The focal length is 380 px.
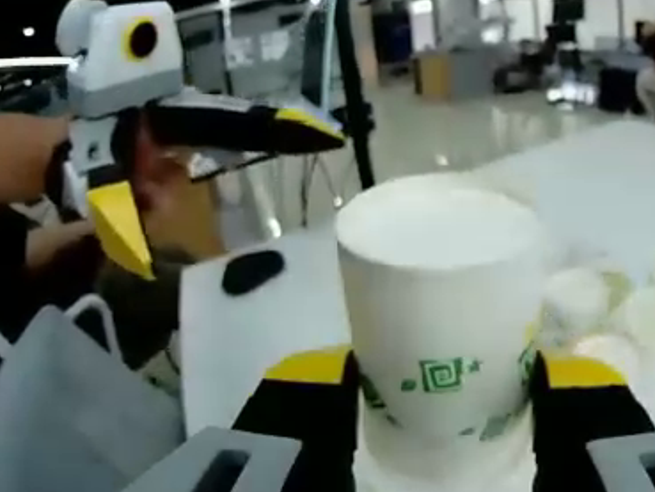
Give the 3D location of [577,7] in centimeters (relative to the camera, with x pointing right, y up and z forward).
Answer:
(273.7, 274.0, 297.2)

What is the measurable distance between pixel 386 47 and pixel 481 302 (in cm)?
578.0

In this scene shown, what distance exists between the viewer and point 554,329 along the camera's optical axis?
0.826ft

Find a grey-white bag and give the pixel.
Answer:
(50,437)

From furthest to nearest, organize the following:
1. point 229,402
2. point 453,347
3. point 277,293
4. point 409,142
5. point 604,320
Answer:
1. point 409,142
2. point 277,293
3. point 229,402
4. point 604,320
5. point 453,347

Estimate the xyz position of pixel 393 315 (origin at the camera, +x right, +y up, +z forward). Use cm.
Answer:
(1.4, -1.6, 8.3)

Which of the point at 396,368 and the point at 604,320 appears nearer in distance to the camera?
the point at 396,368

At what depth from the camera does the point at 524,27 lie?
14.042ft

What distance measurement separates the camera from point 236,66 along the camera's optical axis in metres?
5.305

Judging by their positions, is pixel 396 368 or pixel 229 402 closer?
pixel 396 368

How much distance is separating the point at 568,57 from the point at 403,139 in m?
2.462

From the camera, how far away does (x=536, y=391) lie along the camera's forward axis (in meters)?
0.087

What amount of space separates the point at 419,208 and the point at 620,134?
0.974 metres

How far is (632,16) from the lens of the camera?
9.893ft

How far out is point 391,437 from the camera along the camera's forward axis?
4.08 inches

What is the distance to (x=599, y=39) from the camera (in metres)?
3.529

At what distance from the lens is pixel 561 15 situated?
125.89 inches

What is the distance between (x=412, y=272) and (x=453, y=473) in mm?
73

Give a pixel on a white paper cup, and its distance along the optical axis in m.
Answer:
(437, 318), 0.078 m
